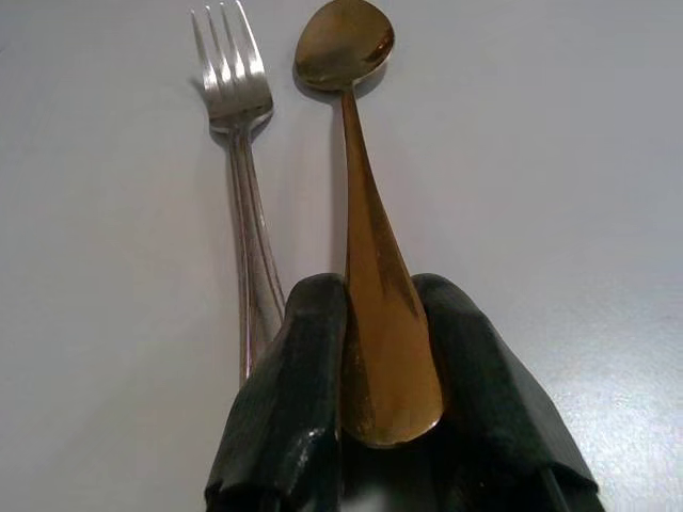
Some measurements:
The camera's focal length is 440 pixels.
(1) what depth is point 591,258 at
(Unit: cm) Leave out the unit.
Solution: 11
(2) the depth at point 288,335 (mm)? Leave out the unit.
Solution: 72
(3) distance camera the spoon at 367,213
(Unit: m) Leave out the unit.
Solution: 0.10
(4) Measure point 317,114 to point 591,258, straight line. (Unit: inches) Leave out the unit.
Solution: 4
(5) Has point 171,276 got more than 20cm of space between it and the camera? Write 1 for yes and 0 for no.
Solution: 0
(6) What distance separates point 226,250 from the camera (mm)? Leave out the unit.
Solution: 119
